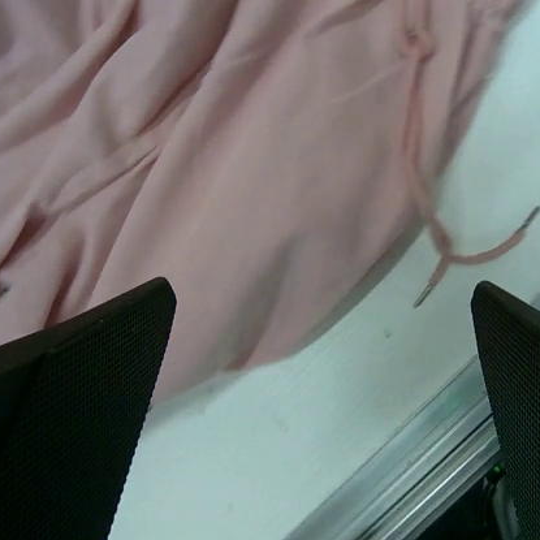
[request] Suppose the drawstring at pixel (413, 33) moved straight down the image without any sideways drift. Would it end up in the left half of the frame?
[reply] No.
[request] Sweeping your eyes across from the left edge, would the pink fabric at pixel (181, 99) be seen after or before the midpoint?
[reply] Before.
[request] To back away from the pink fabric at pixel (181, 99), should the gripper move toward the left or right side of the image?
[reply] Right.
